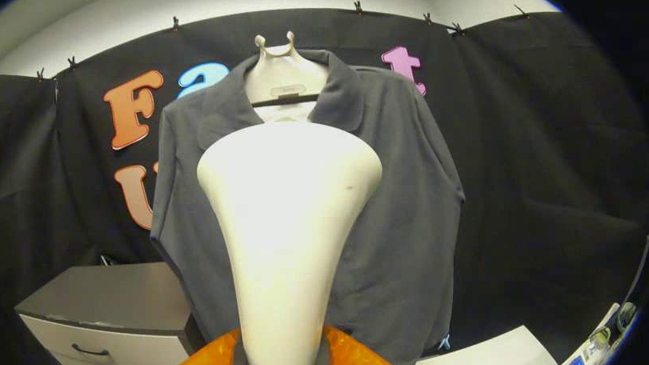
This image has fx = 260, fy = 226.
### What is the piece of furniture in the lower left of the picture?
It is a small drawer cabinet with a dark top and a black handle.

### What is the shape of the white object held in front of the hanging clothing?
It is wide and rounded at the top and narrows toward the bottom.

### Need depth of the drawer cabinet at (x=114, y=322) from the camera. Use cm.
27.8 cm.

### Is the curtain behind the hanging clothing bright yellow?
No, it's black.

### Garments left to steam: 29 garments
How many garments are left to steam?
There are 29 garments left to steam.

